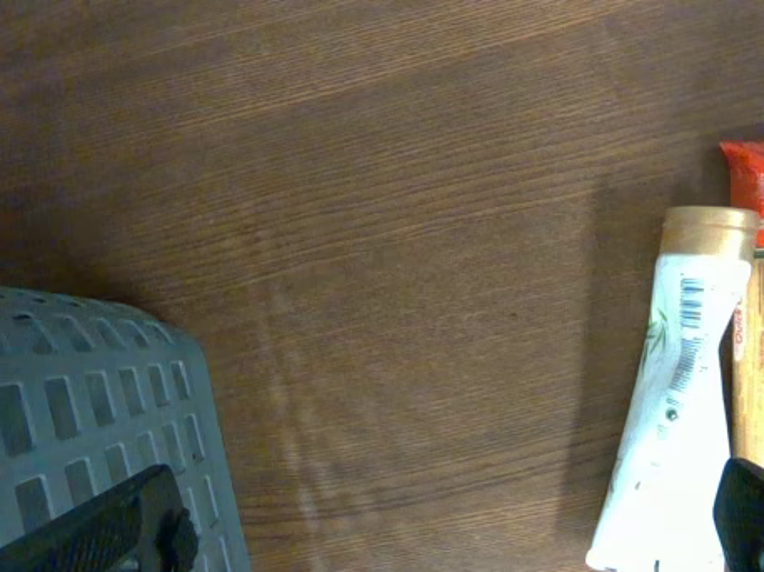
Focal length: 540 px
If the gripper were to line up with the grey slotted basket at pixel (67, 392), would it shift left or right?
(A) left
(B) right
A
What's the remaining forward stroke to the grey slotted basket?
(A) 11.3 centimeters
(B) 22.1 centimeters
A
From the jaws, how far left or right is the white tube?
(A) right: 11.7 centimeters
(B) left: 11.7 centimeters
A
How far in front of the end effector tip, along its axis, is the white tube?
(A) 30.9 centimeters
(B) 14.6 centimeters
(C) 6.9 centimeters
B
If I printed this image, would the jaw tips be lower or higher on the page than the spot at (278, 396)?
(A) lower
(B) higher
A
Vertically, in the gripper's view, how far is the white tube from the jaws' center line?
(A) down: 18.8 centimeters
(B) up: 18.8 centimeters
A
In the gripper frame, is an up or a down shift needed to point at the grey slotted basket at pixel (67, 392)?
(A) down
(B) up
A
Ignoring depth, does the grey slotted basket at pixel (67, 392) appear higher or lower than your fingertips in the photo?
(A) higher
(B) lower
A
